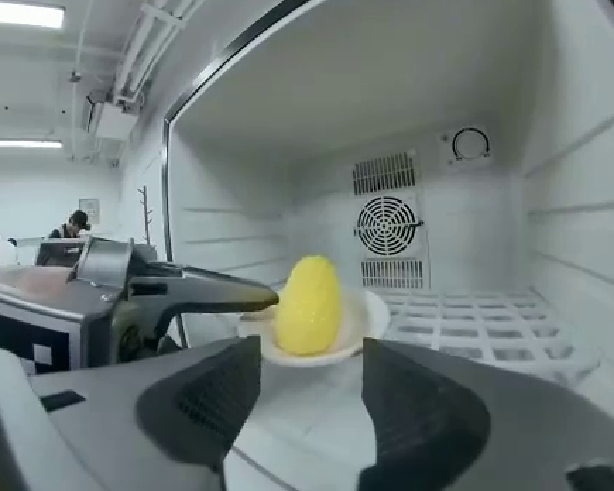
depth of the spot at (133,291)	12.3 centimetres
less depth (the spot at (137,62) vs the spot at (339,233))	the spot at (339,233)
camera-to-spot at (398,52) distance	12.2 centimetres
est. distance the spot at (131,322) to the spot at (465,69)	32.7 centimetres
straight-line distance the spot at (339,233) to the spot at (398,52)	24.2 centimetres
estimated depth of the spot at (465,69)	12.5 centimetres
distance the spot at (137,62) to the spot at (412,65)	270.3 centimetres
